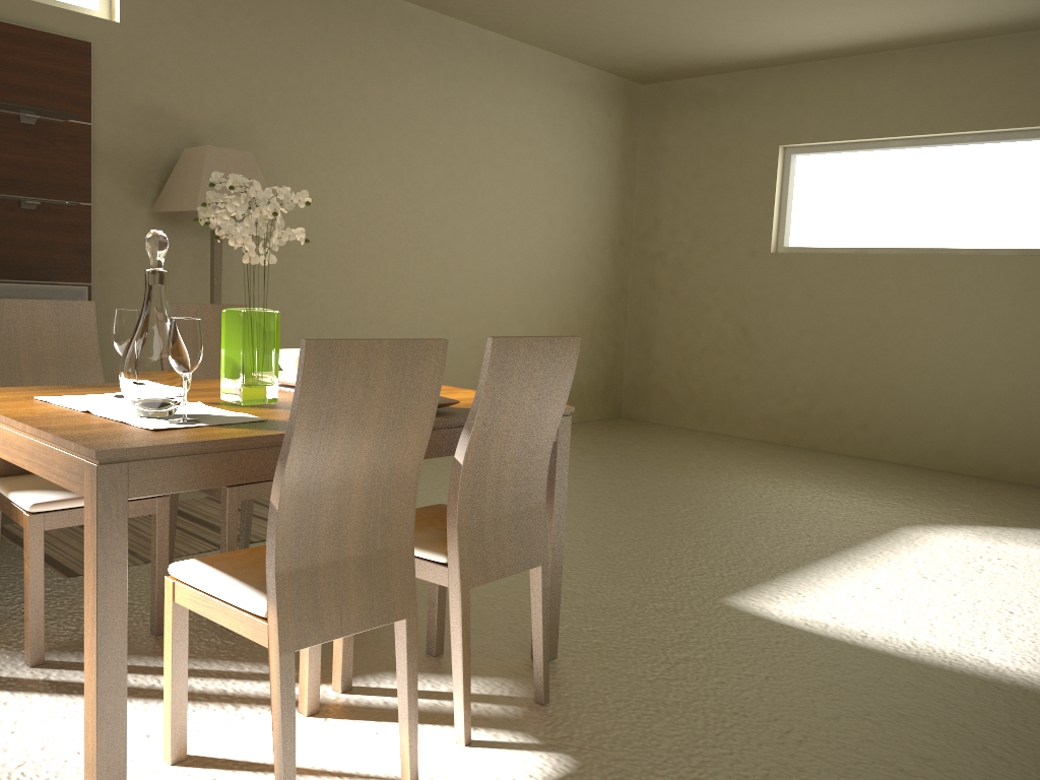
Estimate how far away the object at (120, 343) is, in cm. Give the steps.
Opposite edges: (135, 309), (119, 387)
True size ~ 21.0 cm
Size in the image = sqrt((135 - 119)**2 + (387 - 309)**2) = 80 px
Focal length ~ 900 px
Depth = focal length * true size / size in the image = 900 * 21.0 / 80 = 236.2 cm
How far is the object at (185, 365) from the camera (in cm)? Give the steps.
Opposite edges: (185, 317), (185, 422)
True size ~ 23.5 cm
Size in the image = 422 - 317 = 105 px
Depth = focal length * true size / size in the image = 900 * 23.5 / 105 = 201.4 cm
